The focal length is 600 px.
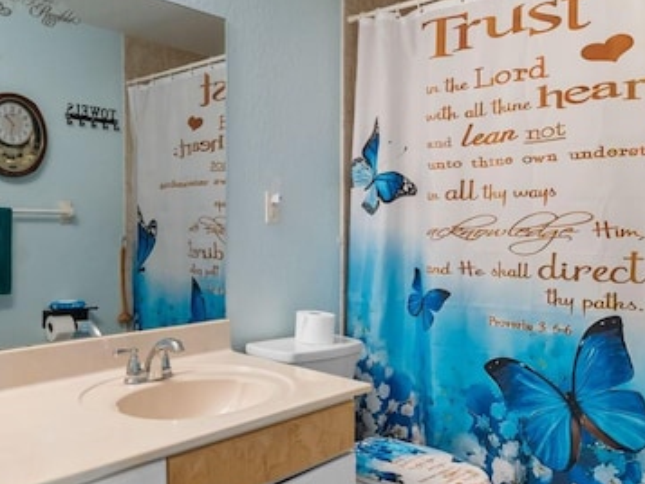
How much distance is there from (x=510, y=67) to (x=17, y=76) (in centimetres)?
156

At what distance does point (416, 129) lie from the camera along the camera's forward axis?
2.34 metres

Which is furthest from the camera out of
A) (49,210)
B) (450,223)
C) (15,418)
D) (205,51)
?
(450,223)

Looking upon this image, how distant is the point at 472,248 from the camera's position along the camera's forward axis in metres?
2.22

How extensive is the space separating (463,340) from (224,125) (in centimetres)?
112

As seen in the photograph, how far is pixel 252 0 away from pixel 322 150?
24.3 inches

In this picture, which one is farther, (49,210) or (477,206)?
(477,206)

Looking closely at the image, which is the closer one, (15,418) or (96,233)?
(15,418)

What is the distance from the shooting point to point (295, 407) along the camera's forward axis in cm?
139

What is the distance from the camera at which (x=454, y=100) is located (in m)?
2.26

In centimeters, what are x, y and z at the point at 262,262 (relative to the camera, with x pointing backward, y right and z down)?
(-213, -22, 7)

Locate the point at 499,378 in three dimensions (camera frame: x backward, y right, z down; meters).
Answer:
(-2.16, 0.59, 0.46)

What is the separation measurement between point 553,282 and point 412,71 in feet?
3.01

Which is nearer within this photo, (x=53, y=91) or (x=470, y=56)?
(x=53, y=91)

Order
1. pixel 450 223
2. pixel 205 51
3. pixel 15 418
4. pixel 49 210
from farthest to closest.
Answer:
pixel 450 223 → pixel 205 51 → pixel 49 210 → pixel 15 418

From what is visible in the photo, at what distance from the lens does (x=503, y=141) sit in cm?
216

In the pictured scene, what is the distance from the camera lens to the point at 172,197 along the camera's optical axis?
1.83 m

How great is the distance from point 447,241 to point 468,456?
30.1 inches

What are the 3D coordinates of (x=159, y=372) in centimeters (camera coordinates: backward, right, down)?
(-160, -45, 36)

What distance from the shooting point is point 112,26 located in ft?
5.42

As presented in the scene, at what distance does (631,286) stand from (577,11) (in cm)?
86

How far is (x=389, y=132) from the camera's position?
2.38m

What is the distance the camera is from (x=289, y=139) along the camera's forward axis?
2.24 m
